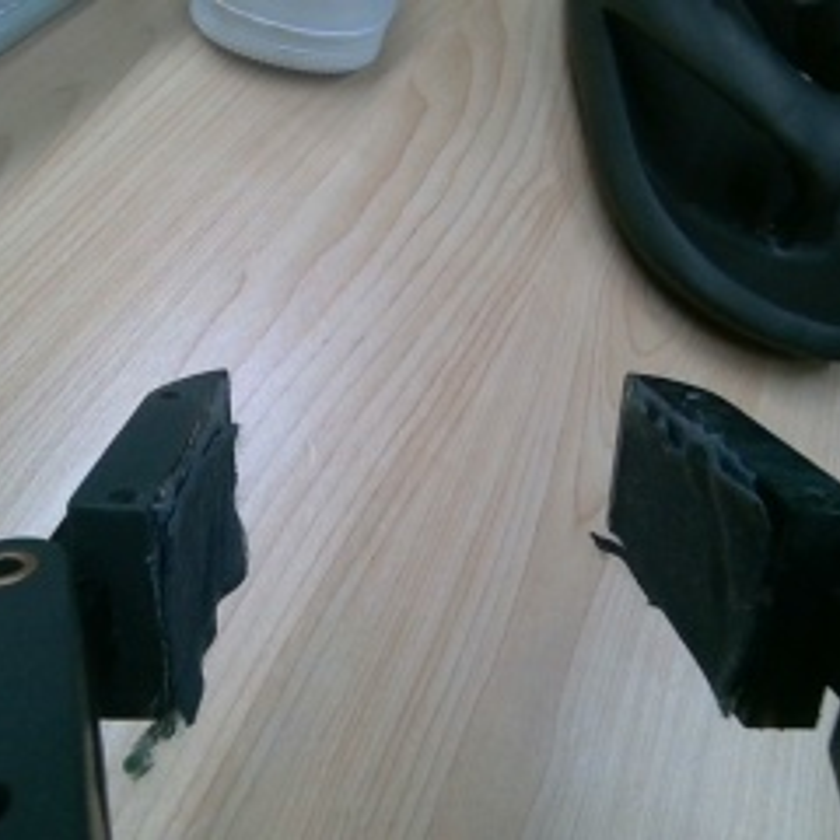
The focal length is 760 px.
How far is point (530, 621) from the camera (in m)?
0.209
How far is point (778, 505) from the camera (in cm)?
7.3
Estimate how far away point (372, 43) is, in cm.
29.9
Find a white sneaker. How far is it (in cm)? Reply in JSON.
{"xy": [316, 36], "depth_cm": 28.0}
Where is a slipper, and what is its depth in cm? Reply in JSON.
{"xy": [733, 134], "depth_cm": 30.5}
